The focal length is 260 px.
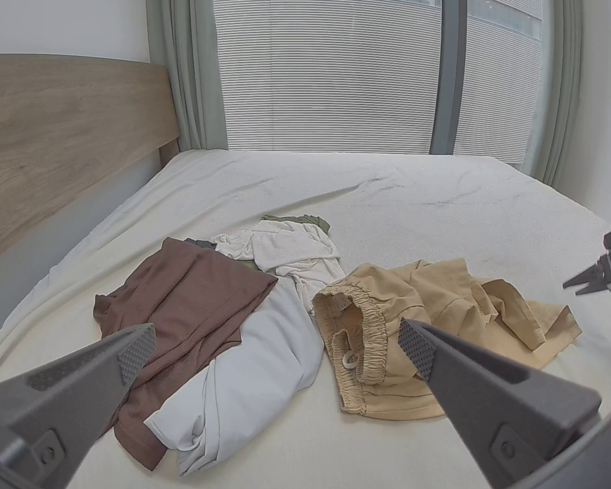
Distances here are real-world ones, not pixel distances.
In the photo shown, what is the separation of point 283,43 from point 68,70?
109.9cm

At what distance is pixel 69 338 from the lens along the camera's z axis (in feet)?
1.05

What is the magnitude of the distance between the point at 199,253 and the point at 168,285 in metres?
0.10

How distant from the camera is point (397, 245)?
0.63 metres

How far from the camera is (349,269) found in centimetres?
55.4

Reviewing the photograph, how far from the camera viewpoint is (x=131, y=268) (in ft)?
1.56

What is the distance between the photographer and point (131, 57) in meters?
0.80

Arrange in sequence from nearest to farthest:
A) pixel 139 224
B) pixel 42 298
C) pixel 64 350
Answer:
pixel 64 350 < pixel 42 298 < pixel 139 224

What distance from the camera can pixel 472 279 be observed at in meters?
0.44

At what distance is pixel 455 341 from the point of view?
0.261 ft

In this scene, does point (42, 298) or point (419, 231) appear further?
point (419, 231)

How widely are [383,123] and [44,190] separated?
1634 mm

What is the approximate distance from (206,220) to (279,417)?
1.698 ft

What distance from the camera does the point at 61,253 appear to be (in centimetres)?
48.5

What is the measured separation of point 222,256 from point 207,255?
2.9 centimetres

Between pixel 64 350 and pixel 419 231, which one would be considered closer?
pixel 64 350

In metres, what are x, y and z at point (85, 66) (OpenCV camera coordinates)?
(-0.640, -0.499, 0.481)

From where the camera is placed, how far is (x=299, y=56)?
1.19 m

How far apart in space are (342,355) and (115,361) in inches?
13.97

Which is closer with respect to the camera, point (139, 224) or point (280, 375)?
point (280, 375)

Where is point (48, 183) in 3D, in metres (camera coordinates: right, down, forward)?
(-0.599, -0.117, 0.421)

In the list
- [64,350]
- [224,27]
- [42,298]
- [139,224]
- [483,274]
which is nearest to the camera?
[64,350]

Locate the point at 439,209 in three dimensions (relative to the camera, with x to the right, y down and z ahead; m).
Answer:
(0.438, -0.102, 0.807)
